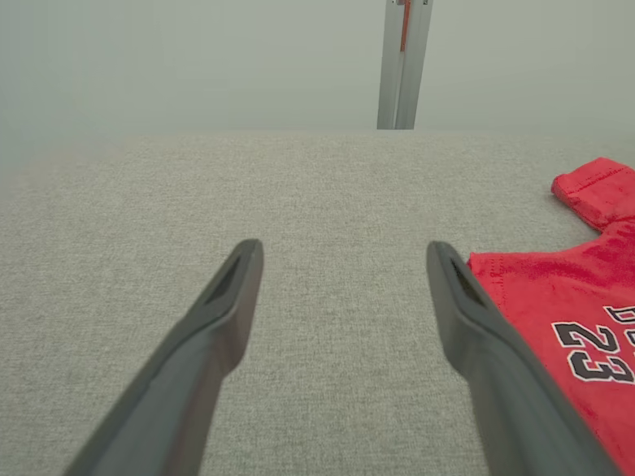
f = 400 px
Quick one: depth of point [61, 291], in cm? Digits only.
24.4
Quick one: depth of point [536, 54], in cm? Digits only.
70.1
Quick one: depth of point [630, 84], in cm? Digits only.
73.8
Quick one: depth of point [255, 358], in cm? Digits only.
20.4
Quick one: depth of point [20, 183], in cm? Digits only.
36.9
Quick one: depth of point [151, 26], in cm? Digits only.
65.3
